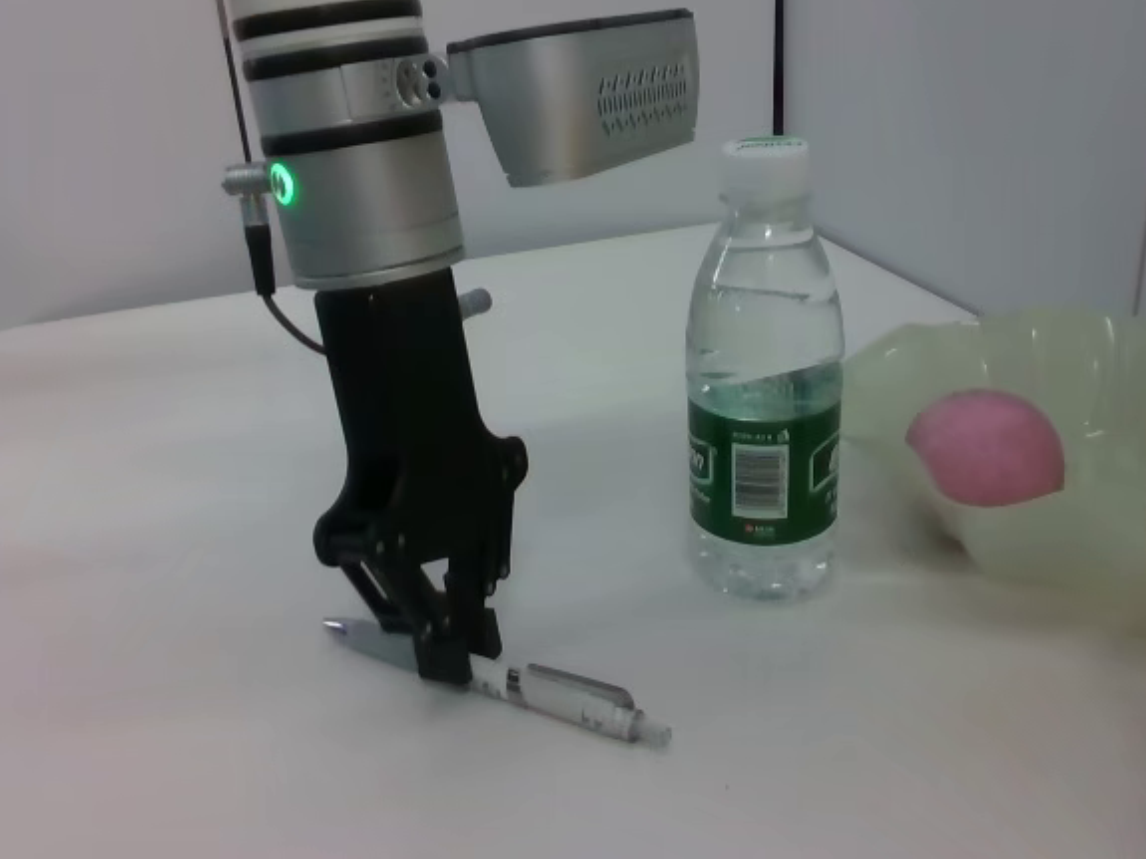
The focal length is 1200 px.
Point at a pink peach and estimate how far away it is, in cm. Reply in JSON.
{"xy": [985, 447], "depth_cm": 49.1}
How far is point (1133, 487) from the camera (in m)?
0.559
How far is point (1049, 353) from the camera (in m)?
0.598
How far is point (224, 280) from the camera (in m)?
0.890
